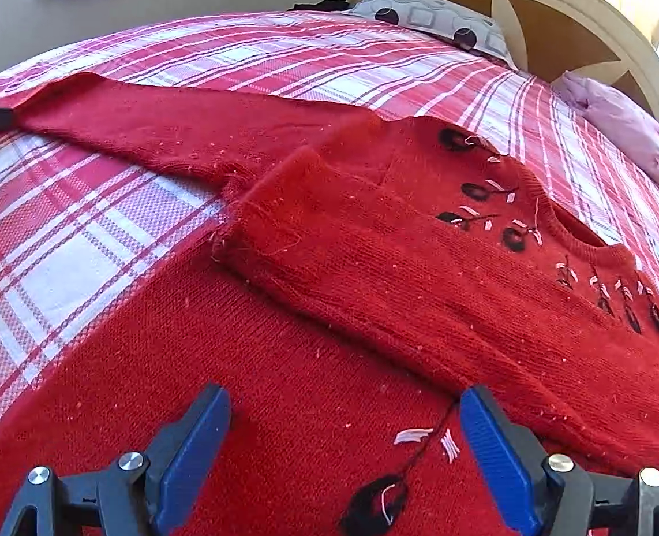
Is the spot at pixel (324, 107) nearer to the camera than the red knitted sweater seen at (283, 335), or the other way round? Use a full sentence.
Of the spot at pixel (324, 107) and the red knitted sweater seen at (283, 335), the one nearer the lens is the red knitted sweater seen at (283, 335).

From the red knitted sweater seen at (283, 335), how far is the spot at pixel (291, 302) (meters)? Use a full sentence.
The distance of the red knitted sweater seen at (283, 335) from the spot at pixel (291, 302) is about 0.014 meters.

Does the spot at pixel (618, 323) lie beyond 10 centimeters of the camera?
yes

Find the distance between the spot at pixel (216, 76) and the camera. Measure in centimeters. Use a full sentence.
The z-distance from the camera to the spot at pixel (216, 76) is 33.0 centimeters.

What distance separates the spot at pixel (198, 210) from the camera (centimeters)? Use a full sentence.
The spot at pixel (198, 210) lies at roughly 18.6 centimeters from the camera.

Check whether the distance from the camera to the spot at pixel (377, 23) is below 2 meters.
yes

